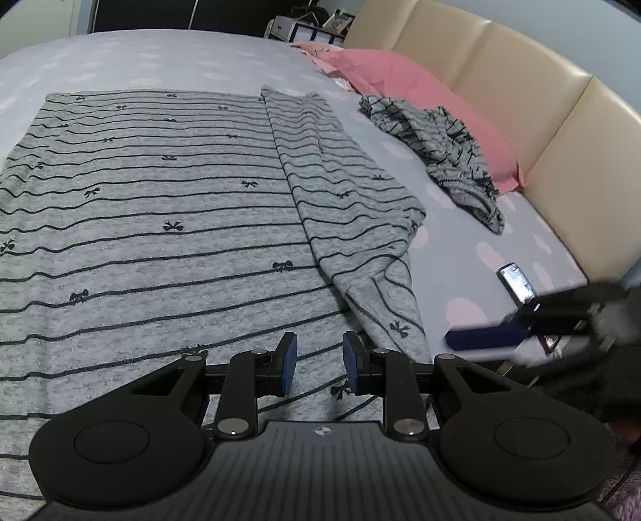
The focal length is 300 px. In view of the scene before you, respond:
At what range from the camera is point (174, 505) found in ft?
0.112

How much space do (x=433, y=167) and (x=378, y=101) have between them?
0.252m

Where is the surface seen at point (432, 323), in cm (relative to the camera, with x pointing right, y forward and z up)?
(11.1, 28.2, -5.5)

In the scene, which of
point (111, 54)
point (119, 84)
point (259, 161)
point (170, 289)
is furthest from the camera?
point (111, 54)

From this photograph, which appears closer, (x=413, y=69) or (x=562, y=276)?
(x=562, y=276)

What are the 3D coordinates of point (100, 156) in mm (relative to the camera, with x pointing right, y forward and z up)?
(-255, 259, 130)

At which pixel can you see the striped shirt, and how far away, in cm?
[160,209], 24.6 cm

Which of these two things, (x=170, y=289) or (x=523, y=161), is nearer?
(x=170, y=289)

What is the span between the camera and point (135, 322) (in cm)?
17.6

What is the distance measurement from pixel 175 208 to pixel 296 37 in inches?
68.72

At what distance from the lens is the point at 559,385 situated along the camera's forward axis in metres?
0.101

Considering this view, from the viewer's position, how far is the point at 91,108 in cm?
31.3

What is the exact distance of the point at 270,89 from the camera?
0.553 m

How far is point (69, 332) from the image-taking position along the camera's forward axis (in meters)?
0.147

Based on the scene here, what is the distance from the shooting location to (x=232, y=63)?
683mm

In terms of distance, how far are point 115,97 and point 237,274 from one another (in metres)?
0.426

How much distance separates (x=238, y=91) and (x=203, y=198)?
15.25 inches

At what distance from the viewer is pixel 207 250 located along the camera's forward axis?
23.9 centimetres
